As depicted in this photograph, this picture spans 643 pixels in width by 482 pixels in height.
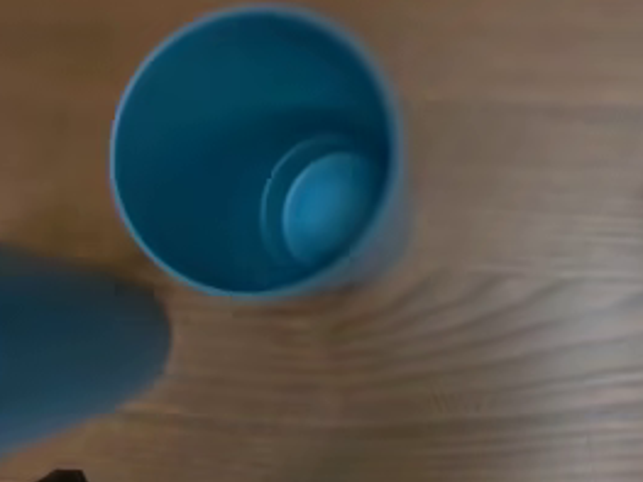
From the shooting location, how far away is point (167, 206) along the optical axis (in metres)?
0.280

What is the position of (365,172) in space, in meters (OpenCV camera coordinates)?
(0.024, -0.035, 0.404)

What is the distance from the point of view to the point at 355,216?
15.91 inches

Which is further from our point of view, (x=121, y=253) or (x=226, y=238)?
(x=121, y=253)

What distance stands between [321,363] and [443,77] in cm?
15.8

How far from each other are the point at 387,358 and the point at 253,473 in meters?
0.088

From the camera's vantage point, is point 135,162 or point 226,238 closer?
point 135,162

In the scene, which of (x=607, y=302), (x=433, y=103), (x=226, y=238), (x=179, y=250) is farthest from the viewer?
(x=433, y=103)

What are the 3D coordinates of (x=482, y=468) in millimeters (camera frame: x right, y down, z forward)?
(79, 111, 381)

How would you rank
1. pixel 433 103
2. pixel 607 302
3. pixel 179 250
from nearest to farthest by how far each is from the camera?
pixel 179 250, pixel 607 302, pixel 433 103

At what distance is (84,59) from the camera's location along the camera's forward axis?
1.466 ft

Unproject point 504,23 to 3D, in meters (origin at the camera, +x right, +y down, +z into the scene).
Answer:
(0.095, -0.112, 0.400)

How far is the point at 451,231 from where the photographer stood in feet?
1.298

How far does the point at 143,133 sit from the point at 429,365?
0.625ft

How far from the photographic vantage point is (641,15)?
0.385 metres

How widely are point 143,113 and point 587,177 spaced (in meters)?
0.222

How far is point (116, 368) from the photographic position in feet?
1.156

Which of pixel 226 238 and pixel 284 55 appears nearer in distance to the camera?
pixel 284 55

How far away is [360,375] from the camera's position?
1.306 ft

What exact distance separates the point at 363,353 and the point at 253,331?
57 mm

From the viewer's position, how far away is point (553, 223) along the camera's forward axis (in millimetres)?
385

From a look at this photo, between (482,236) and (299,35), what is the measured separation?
16.7cm

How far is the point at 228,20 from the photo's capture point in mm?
257
